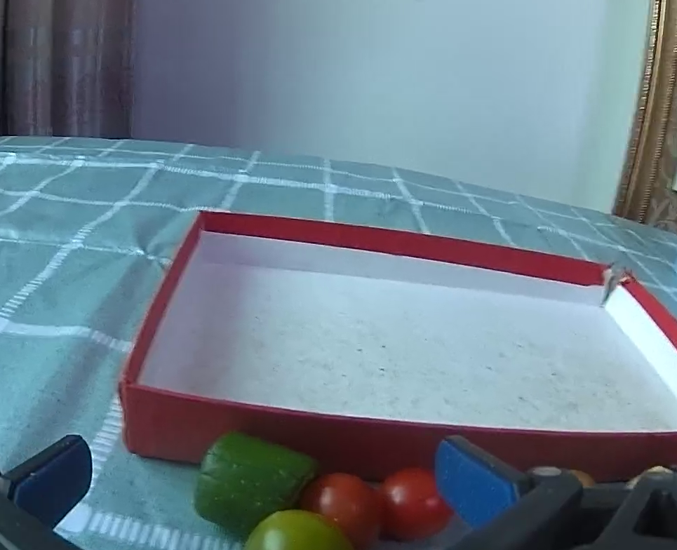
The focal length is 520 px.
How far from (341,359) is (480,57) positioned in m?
1.04

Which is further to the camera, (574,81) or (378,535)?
(574,81)

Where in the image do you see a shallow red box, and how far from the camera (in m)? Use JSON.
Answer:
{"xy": [279, 426], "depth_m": 0.171}

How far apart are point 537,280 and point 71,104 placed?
116.3 centimetres

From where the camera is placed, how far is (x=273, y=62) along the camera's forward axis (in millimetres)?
1190

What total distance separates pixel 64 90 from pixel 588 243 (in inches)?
45.39

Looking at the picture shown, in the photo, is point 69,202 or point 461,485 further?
point 69,202

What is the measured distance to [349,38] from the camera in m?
1.14

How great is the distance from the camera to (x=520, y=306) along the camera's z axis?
1.184ft

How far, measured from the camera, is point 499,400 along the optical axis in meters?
0.25

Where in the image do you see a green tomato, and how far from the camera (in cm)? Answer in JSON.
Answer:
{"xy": [297, 546], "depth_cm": 12.4}

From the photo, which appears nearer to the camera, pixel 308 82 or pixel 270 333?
pixel 270 333

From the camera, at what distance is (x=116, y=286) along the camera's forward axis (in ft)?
0.96

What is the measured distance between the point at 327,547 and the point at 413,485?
5.0cm

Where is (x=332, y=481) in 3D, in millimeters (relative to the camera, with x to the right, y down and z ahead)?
(-1, 66, 159)

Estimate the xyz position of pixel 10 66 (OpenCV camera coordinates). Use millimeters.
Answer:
(-645, -444, 851)

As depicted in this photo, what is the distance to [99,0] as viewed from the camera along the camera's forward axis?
108.9 centimetres

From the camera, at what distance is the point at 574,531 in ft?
0.28

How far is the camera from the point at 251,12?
3.775 feet
